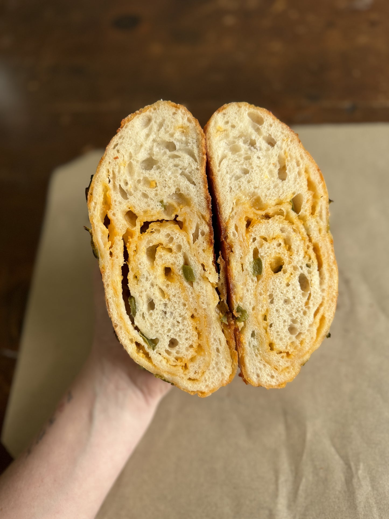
Whats the length of the halved sourdough loaf at 162,250
I need it in cm.
Answer: 15.5
